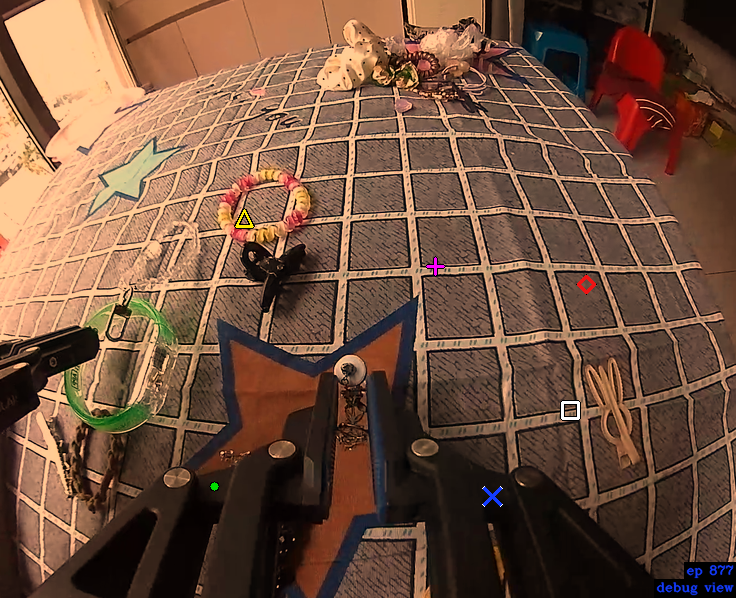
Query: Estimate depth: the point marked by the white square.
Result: 134 mm
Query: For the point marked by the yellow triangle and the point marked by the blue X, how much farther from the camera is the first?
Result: 156 mm
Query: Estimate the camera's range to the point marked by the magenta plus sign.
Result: 183 mm
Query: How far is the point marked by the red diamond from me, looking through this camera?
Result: 169 mm
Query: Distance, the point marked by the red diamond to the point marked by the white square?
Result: 76 mm
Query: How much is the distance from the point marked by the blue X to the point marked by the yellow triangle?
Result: 215 mm
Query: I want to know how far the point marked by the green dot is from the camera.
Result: 63 mm
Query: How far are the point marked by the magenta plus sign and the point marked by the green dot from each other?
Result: 152 mm
